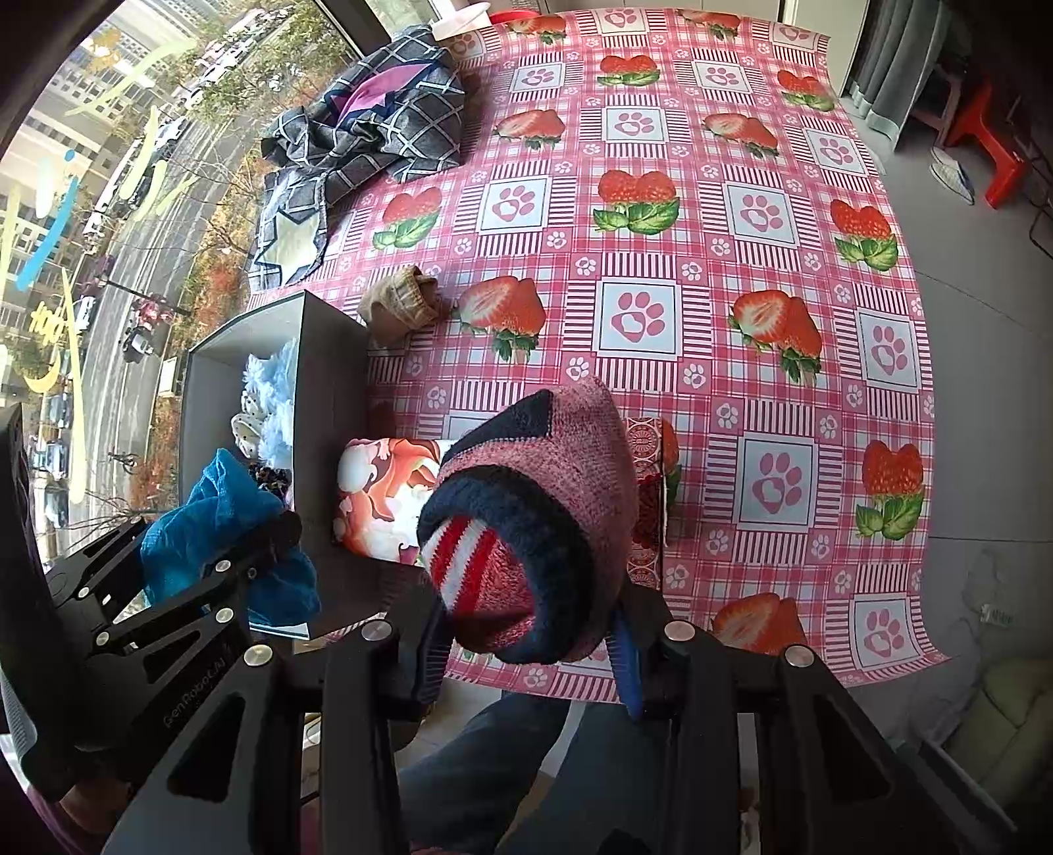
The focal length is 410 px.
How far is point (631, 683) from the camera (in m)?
0.07
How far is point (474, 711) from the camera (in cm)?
85.3
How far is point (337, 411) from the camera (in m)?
0.32
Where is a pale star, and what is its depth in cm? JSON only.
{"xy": [294, 250], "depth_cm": 40.6}
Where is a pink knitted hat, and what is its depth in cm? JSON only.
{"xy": [524, 529], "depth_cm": 7.7}
